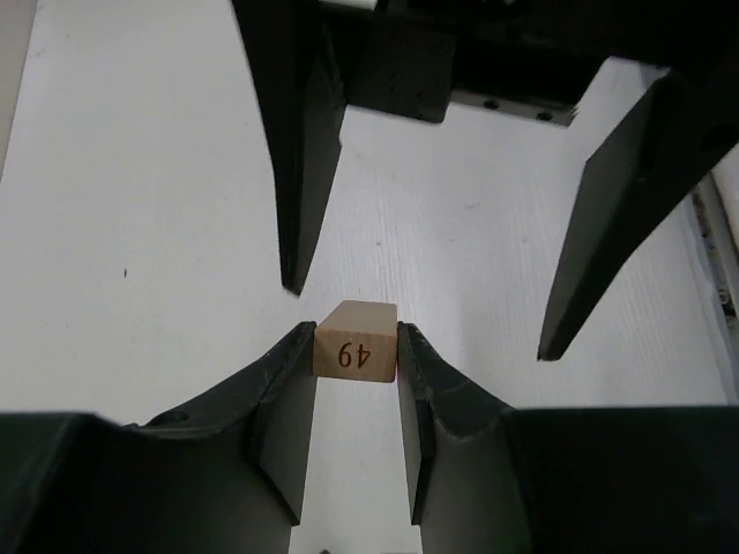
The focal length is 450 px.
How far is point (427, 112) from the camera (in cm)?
17.1
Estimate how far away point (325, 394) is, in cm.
8.7
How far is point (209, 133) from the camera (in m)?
0.481
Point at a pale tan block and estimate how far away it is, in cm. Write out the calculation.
Position in the image: (355, 345)
Edges: (314, 337), (396, 343)
Size in pixels = sqrt((396 - 314)^2 + (343 - 337)^2) = 82 px
Actual size ≈ 2.4 cm
Distance = focal length * actual size / size in pixels = 450 * 2.4 / 82 = 13.2 cm
